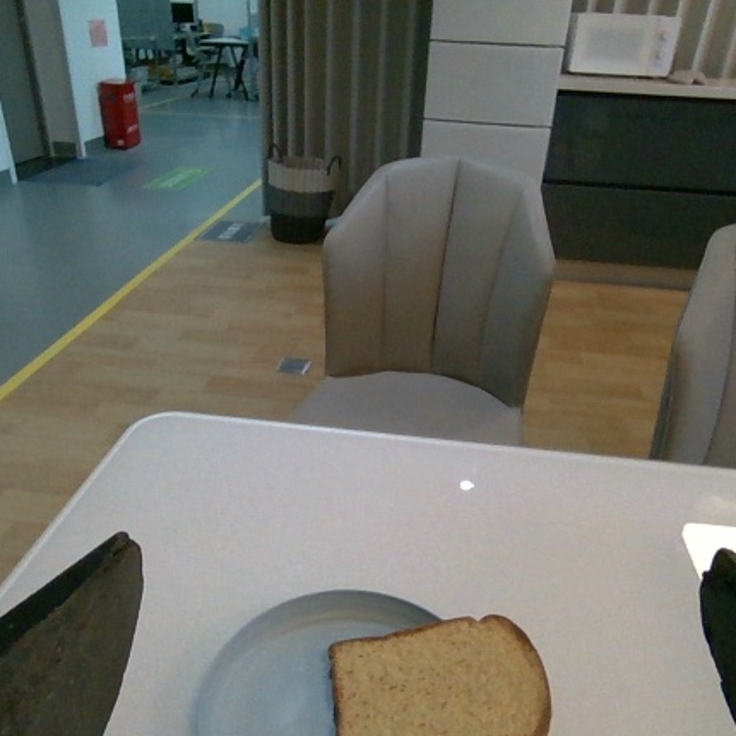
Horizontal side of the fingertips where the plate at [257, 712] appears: left
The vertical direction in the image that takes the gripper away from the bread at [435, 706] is up.
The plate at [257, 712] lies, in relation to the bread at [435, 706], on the left side of it in the image.
